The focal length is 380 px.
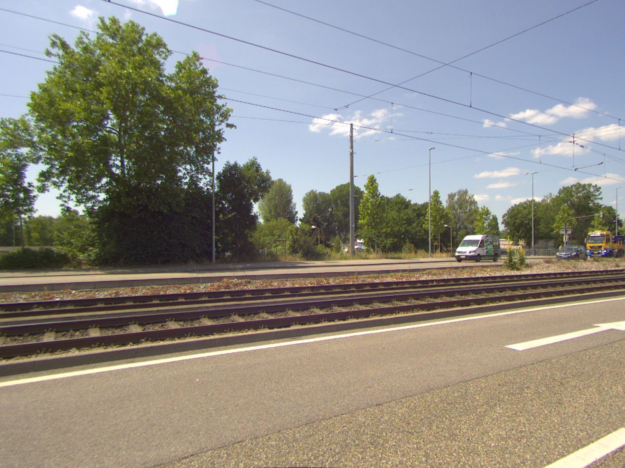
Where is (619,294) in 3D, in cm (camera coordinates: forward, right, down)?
(1083, 843, 161)

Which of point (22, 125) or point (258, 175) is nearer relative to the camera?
point (22, 125)

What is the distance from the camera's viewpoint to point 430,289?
11.7 meters

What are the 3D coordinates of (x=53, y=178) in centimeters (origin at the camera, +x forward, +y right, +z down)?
(2225, -1529, -314)

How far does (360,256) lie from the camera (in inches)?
1403

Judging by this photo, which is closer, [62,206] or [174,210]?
[62,206]

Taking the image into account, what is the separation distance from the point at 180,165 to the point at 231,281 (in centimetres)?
1740

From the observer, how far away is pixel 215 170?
28.2 metres

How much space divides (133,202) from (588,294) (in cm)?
2268

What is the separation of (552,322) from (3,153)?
85.0 ft

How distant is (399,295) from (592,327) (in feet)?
16.1

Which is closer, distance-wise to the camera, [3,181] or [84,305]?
[84,305]

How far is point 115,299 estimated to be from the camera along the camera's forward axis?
9725 mm

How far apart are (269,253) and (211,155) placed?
8640 millimetres

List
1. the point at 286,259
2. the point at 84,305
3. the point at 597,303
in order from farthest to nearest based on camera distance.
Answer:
the point at 286,259
the point at 597,303
the point at 84,305

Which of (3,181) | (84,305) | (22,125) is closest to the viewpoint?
(84,305)

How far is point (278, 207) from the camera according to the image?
30989 mm

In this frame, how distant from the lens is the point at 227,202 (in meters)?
28.1

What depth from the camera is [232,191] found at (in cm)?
2801

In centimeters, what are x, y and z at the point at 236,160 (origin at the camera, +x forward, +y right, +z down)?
(2919, -580, -538)

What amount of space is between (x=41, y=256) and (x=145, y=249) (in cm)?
554

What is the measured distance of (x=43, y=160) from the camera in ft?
70.5

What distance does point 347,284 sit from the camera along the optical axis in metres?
13.8
